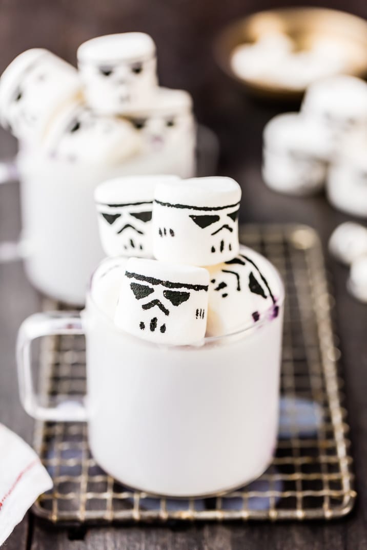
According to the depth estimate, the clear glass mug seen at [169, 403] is 0.50 meters from the camera.
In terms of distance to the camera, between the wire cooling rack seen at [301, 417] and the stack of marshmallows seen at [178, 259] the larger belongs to the wire cooling rack.
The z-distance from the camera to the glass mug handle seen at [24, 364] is 0.53 meters.
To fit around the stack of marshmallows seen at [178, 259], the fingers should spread 0.08 meters.
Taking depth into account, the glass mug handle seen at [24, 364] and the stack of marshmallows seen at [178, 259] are 0.10 meters apart.
